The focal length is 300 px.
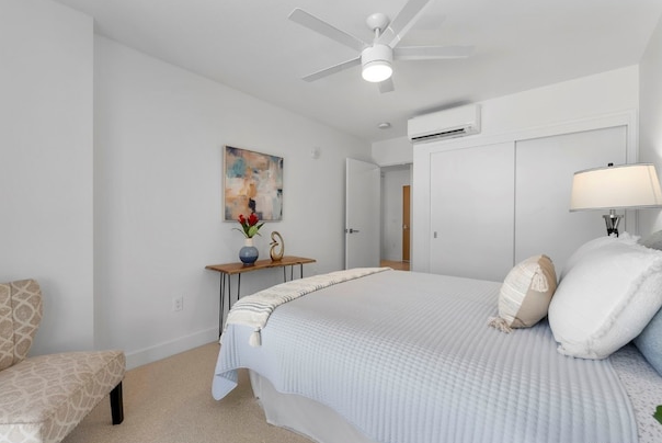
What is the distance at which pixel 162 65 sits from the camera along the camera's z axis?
7.81ft

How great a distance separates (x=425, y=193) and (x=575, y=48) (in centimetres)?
189

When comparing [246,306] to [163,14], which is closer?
[246,306]

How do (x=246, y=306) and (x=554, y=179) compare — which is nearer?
(x=246, y=306)

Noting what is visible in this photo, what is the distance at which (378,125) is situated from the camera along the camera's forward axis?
13.0 feet

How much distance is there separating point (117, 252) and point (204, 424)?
136 centimetres

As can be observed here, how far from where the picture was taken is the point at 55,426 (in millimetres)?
1105

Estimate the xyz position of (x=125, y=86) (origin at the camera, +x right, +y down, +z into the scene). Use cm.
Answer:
(-153, -101, 218)

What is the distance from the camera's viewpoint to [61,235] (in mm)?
1753

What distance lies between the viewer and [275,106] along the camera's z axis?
3.30m

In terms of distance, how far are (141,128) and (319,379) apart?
7.33ft

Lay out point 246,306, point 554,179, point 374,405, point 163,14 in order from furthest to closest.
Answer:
point 554,179 > point 163,14 > point 246,306 > point 374,405

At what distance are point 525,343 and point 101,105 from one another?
2812 mm

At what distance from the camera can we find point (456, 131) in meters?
3.30

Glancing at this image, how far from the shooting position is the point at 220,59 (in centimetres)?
235

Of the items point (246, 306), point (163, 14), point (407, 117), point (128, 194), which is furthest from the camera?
point (407, 117)

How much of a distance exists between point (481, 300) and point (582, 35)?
2.02m

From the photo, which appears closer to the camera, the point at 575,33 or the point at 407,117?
the point at 575,33

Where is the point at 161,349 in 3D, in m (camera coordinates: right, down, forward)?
(-1.36, 1.03, 2.37)

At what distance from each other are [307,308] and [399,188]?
18.0ft

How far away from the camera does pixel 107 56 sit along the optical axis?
2.09 metres

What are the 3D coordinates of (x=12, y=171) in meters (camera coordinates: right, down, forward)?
(-1.73, -0.27, 1.59)

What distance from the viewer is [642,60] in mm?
2341
